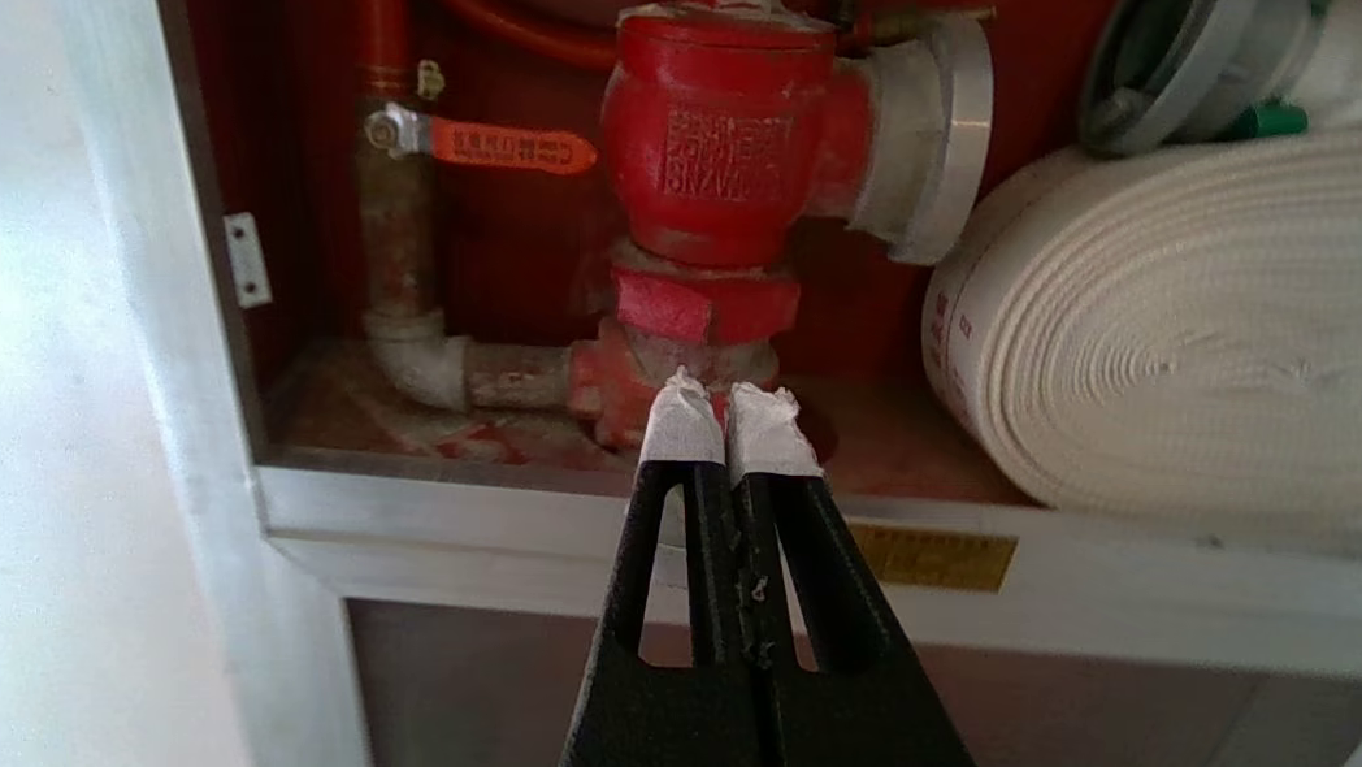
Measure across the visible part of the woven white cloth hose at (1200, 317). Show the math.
Physical span: about 18.3 cm
Edge pixels: (1200, 148), (1200, 518)
Span in pixels = 518 - 148 = 370 px
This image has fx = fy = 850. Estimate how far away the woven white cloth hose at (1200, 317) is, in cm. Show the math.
Depth = focal length * physical span / span in pixels = 850 * 18.3 / 370 = 42.0 cm
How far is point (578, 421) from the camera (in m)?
0.469
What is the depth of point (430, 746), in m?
0.496
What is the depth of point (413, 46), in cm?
38.5
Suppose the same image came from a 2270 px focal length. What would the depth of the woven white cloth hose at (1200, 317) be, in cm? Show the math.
Depth = focal length * physical span / span in pixels = 2270 * 18.3 / 370 = 112.3 cm
